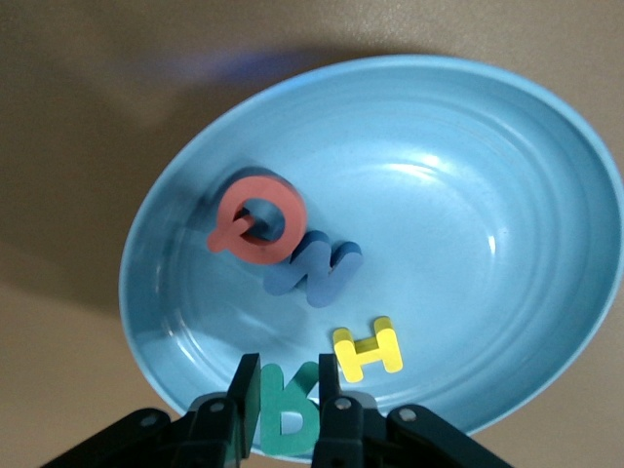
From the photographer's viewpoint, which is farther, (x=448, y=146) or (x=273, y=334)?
(x=273, y=334)

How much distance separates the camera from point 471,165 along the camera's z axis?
143mm

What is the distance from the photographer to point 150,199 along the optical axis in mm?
115

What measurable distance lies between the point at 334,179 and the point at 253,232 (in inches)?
1.44

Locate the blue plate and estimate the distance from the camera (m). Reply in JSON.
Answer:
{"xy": [507, 253], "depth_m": 0.165}

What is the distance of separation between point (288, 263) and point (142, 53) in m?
0.087

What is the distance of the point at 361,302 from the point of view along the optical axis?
17.2 cm

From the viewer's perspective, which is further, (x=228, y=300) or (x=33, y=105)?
(x=228, y=300)

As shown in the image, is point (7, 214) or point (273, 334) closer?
point (7, 214)

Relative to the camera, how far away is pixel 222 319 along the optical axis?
0.167 meters

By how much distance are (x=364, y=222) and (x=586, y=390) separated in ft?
0.621

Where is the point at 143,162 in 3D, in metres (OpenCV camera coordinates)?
(-0.062, -0.026, 0.136)

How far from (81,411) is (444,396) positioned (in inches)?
7.57

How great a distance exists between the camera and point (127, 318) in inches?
5.47

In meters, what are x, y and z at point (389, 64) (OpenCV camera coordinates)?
(0.020, -0.046, 0.102)

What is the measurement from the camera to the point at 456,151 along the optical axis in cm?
13.9

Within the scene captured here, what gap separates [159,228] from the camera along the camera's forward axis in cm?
12.9

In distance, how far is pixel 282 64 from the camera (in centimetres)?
12.4
